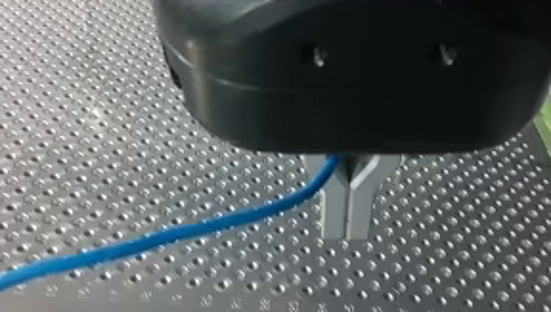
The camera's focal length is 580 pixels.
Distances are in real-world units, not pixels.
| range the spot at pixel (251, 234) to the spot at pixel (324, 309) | 8.6 centimeters |
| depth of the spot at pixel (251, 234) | 44.7 centimeters |
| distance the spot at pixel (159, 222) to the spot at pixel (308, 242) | 11.5 centimeters |
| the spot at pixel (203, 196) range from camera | 47.7 centimeters |
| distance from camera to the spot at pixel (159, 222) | 44.6 centimeters |
